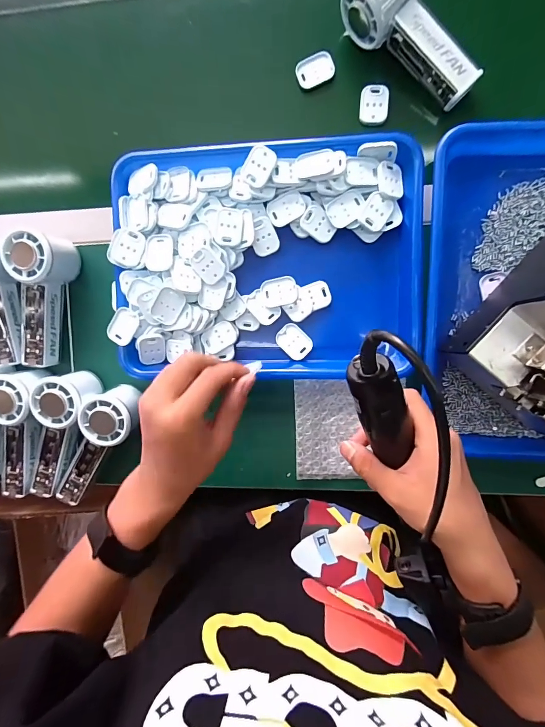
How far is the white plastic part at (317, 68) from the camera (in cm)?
39.9
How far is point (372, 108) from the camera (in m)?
0.39
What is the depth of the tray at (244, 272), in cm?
40.1
